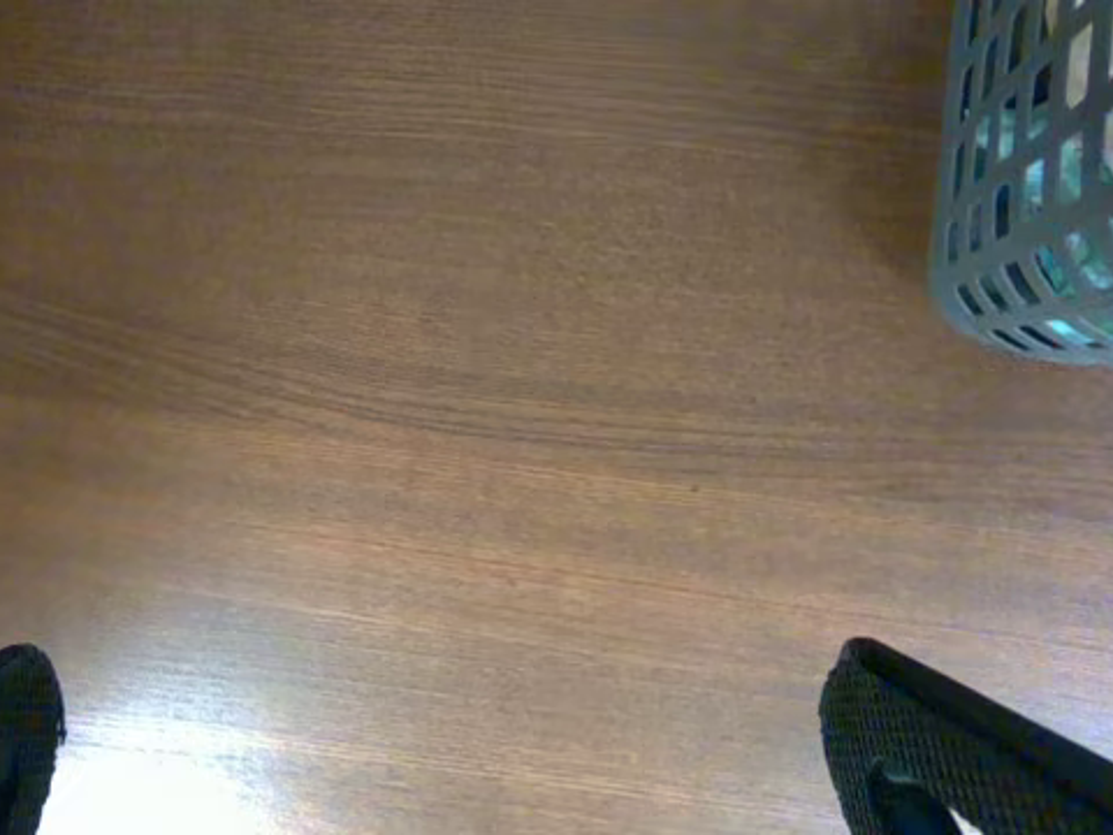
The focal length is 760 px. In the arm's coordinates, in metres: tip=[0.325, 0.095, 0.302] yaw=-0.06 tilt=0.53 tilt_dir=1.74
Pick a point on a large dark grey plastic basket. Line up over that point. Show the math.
Large dark grey plastic basket: at (1065, 235)
Spot straight below the gripper: (537, 517)
Error right in the picture ≈ 0.179 m
Error up in the picture ≈ 0.105 m
Picture right, in the arm's axes = (cos(yaw), sin(yaw)) = (cos(-0.06), sin(-0.06)) = (0.998, -0.060)
Picture up, in the arm's axes = (-sin(yaw), cos(yaw)) = (0.060, 0.998)
Move = error right · picture right + error up · picture up = 0.179 · (0.998, -0.060) + 0.105 · (0.060, 0.998) = (0.185, 0.094) m
Goal = tip + move = (0.325, 0.095) + (0.185, 0.094) = (0.510, 0.189) m
Length of the move = √(0.185² + 0.094²) = 0.208 m
Lined up before the move (within 0.02 m)? 0.208 ≥ 0.02, so no
